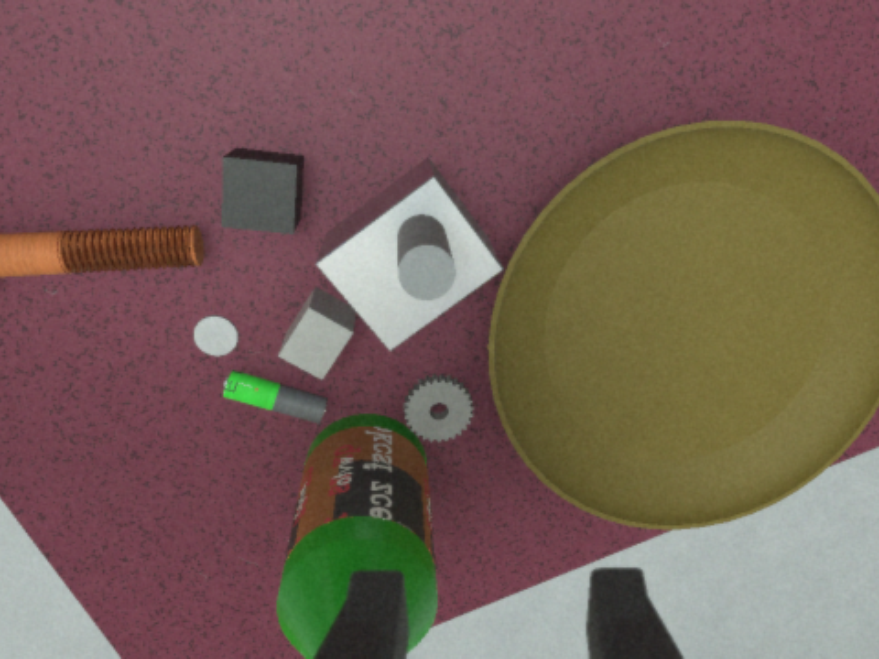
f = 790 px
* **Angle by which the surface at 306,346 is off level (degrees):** 0
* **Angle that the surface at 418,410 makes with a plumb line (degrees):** 88
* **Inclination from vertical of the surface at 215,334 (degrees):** 90
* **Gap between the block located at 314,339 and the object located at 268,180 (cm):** 3
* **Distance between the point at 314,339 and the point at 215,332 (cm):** 6
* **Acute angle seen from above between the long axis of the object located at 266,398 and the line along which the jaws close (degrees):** 22
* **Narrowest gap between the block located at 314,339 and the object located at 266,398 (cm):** 2
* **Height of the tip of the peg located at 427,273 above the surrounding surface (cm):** 5
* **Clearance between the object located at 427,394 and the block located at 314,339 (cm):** 5
